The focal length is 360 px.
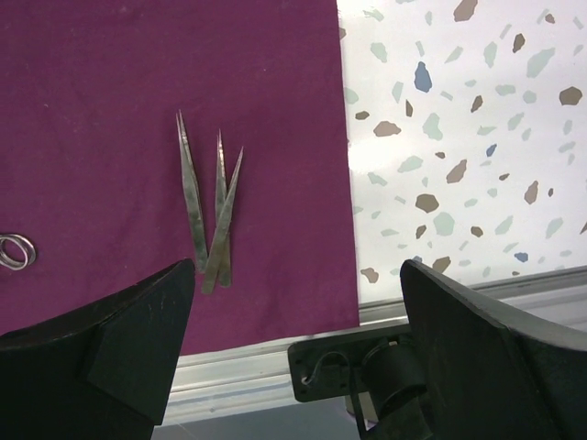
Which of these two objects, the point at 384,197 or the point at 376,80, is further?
the point at 384,197

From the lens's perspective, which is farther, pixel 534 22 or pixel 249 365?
pixel 249 365

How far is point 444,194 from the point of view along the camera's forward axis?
302mm

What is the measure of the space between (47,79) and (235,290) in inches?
8.04

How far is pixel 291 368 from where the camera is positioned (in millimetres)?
345

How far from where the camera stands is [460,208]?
12.13 inches

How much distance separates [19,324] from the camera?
0.993 ft

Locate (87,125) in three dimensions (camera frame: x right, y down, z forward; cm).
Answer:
(-14.9, -7.0, 25.0)

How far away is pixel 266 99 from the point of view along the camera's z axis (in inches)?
10.07

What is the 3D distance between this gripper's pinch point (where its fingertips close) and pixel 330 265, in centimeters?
16.7

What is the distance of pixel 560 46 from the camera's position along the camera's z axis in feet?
0.86

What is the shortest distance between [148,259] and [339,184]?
6.53 inches

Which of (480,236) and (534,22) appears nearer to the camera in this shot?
(534,22)

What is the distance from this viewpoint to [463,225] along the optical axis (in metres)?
0.32

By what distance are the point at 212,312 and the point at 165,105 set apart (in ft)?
0.57

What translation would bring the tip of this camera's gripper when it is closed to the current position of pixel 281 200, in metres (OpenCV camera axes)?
(-0.014, -0.038, 0.136)

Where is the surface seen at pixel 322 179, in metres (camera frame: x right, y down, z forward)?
(0.017, -0.036, 0.283)

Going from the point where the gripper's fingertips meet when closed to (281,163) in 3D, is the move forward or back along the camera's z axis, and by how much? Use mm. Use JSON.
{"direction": "forward", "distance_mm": 125}

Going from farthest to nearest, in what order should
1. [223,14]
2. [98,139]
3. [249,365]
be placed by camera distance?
[249,365] > [98,139] > [223,14]

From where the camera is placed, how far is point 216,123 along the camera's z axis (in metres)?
0.26

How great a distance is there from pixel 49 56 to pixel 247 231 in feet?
0.58

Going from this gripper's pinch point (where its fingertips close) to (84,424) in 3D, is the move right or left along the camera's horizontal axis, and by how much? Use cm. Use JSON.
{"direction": "left", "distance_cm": 4.4}

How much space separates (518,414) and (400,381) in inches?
9.91

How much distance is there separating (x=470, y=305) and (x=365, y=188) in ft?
0.67

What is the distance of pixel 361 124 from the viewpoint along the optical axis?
27.1cm

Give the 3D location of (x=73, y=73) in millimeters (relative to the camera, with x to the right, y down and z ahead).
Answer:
(-151, -101, 237)

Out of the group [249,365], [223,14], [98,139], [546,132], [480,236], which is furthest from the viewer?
[249,365]
